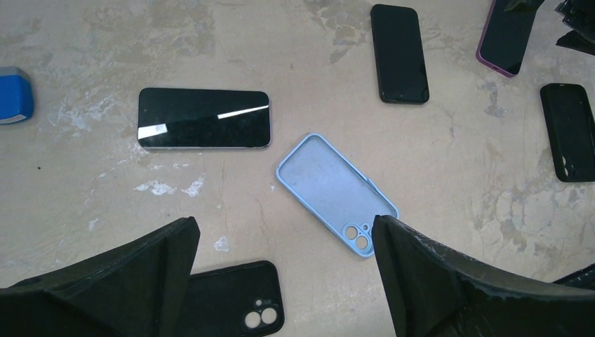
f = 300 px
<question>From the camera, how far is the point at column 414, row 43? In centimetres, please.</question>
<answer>41.8</answer>
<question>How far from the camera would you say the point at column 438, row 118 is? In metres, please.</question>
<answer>0.411</answer>
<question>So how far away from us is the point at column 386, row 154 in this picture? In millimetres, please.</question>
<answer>386</answer>
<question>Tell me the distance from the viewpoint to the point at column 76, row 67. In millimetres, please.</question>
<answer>332</answer>
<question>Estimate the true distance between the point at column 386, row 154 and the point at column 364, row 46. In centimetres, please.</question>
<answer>15.1</answer>
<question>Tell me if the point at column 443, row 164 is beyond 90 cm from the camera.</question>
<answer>Nope</answer>
